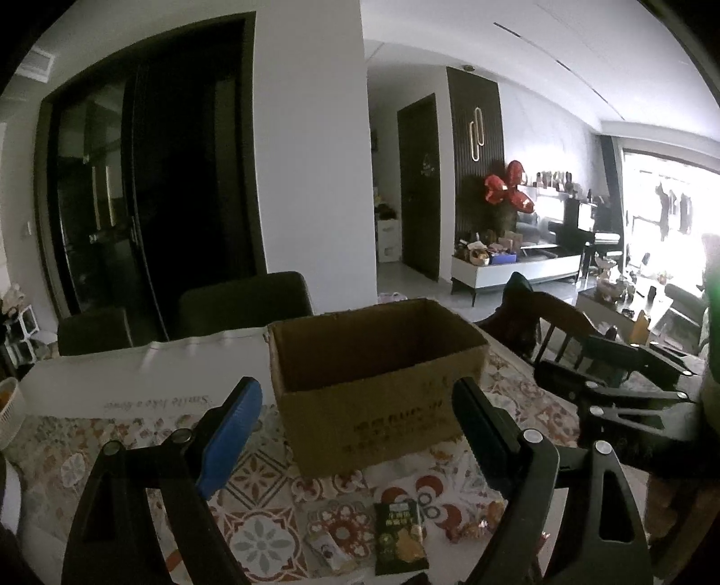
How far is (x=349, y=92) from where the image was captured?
1118 mm

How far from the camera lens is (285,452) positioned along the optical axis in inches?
12.89

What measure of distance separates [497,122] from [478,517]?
3103 mm

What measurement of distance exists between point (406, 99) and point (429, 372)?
3.508 meters

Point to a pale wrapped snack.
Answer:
(331,551)

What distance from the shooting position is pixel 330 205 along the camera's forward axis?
4.387 ft

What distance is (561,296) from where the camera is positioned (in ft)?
8.128

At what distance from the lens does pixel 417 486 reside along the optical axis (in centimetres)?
27.2

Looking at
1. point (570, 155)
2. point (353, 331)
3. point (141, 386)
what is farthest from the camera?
point (570, 155)

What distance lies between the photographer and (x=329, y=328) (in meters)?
0.368

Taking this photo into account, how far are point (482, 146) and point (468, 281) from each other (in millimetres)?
1345

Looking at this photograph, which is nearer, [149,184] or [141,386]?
[141,386]

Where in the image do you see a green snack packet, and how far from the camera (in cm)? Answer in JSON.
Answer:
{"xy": [398, 536], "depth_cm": 20.5}

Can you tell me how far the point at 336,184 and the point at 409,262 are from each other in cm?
236.3

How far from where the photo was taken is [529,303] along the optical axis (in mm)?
633

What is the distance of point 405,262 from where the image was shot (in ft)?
12.005

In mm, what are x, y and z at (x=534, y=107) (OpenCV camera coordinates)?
(2098, -2348, 2117)

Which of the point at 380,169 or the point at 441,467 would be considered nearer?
the point at 441,467

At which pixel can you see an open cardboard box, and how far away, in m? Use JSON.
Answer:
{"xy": [378, 382], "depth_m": 0.243}

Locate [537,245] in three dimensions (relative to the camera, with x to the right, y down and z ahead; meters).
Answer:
(2.109, -0.712, 2.680)
